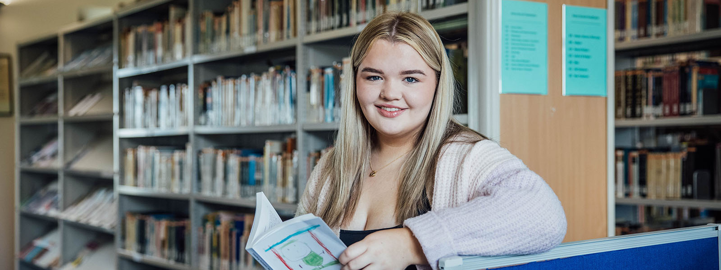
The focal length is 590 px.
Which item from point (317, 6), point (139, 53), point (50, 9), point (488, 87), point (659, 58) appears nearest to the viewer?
point (488, 87)

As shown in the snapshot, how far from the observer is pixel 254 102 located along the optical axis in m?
2.87

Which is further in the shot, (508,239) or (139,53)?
(139,53)

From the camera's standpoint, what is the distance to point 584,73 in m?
1.87

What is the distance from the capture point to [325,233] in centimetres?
100

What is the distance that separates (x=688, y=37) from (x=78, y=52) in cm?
394

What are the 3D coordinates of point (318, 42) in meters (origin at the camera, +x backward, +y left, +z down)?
(-2.56, 0.18, -0.40)

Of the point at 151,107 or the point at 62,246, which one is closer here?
the point at 151,107

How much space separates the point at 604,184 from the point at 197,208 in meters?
2.15

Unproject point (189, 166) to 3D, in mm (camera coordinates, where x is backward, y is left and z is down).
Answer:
(-3225, 938, 172)

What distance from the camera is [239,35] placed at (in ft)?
9.75

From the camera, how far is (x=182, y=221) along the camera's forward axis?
338 centimetres

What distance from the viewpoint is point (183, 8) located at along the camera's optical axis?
3455 mm

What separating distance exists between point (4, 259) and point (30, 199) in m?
0.89

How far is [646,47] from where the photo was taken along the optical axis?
291 centimetres

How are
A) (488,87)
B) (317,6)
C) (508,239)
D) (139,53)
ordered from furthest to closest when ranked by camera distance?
(139,53) → (317,6) → (488,87) → (508,239)

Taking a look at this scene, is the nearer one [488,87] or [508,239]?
[508,239]

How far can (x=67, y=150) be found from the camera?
4195 millimetres

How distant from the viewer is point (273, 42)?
2709 millimetres

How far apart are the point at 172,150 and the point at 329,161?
2.21 meters

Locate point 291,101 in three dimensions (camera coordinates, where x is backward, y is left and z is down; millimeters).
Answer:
(-2654, 313, -152)

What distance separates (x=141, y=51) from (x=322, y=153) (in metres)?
1.73

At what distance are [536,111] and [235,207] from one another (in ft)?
6.77
